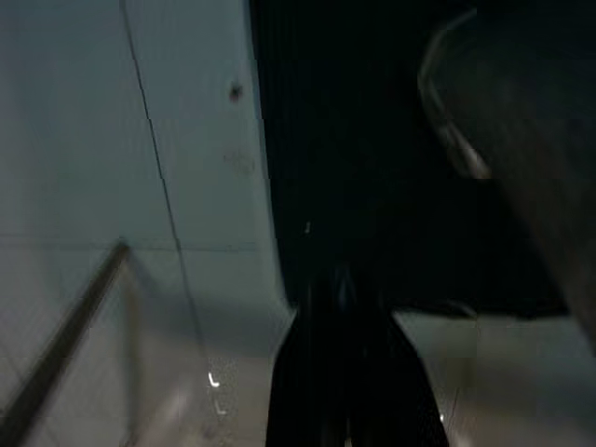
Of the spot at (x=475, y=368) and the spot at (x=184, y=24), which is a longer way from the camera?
spot at (x=475, y=368)
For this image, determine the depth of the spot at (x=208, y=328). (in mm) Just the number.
890
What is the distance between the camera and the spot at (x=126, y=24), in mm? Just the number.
582
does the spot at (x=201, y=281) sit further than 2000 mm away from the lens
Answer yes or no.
no
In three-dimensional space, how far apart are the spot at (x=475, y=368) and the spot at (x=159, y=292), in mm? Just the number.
716
